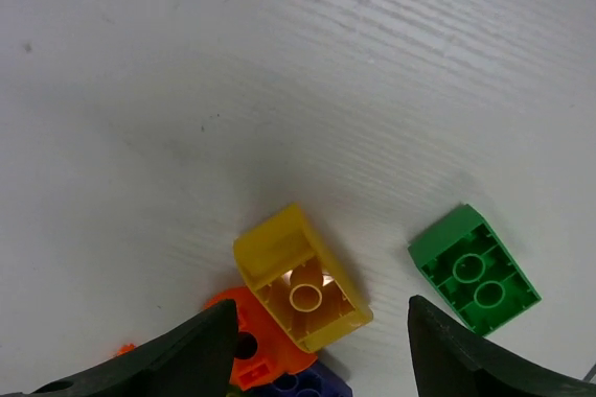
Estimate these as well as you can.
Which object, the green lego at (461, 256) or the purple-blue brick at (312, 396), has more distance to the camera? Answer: Farther: the purple-blue brick
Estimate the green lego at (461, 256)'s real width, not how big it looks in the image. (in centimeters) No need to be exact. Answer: Approximately 3 centimeters.
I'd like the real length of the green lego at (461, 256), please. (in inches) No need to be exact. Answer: I make the green lego at (461, 256) about 2 inches.
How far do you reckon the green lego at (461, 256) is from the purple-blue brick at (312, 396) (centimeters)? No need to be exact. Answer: Approximately 10 centimeters.
